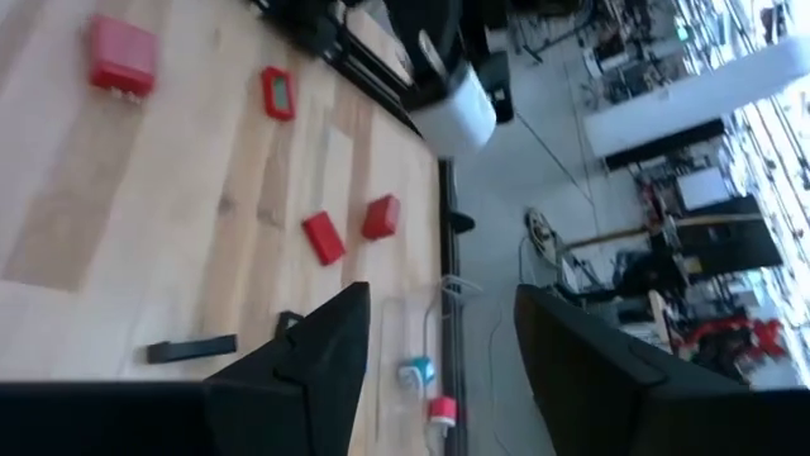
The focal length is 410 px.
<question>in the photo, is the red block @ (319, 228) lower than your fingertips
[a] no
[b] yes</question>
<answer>[a] no</answer>
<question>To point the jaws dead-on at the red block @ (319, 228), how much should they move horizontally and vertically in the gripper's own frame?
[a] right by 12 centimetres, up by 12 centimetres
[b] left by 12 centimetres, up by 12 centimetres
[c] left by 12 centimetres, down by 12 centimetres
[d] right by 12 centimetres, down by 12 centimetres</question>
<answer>[c] left by 12 centimetres, down by 12 centimetres</answer>
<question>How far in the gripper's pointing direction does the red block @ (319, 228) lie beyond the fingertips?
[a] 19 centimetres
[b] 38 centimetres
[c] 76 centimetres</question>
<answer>[b] 38 centimetres</answer>
